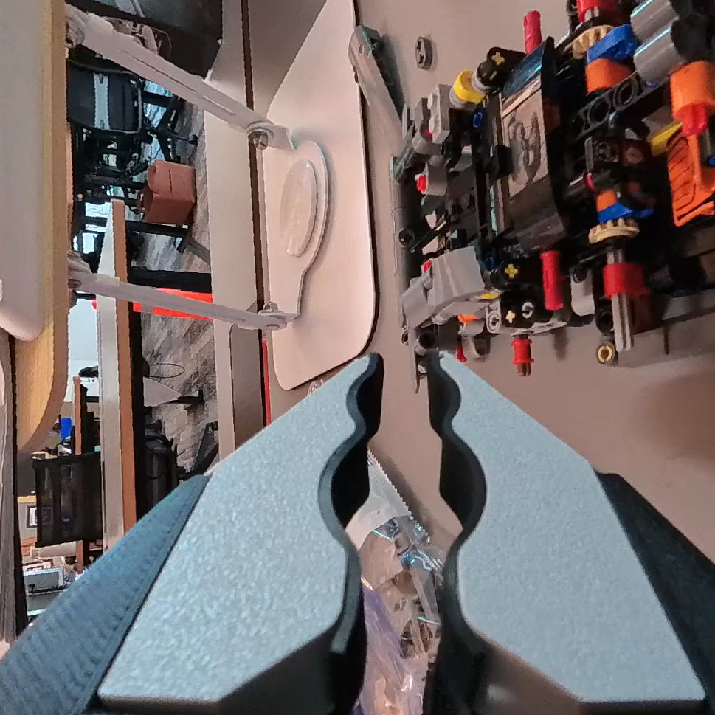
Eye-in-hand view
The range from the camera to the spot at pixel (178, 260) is 4977mm.
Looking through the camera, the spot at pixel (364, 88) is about 334mm away.
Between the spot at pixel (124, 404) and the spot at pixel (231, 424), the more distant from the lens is the spot at pixel (124, 404).
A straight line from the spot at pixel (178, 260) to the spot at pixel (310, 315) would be 4810mm long.
